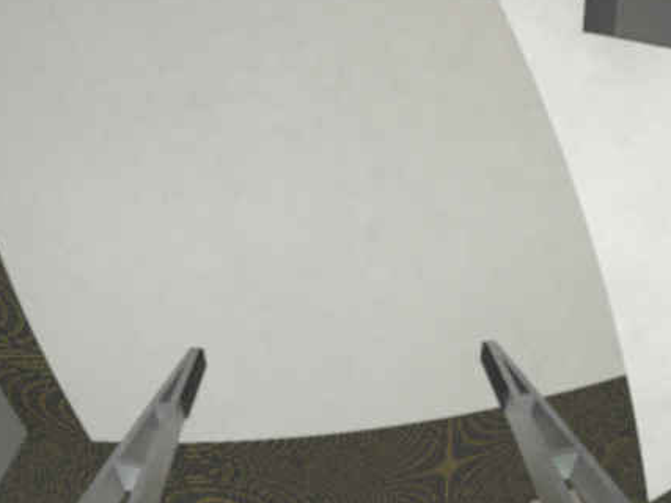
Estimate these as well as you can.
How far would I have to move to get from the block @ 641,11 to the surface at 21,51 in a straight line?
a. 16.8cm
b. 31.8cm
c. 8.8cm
b

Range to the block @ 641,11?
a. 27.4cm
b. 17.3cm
b

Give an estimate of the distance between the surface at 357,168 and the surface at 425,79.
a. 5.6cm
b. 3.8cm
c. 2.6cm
a

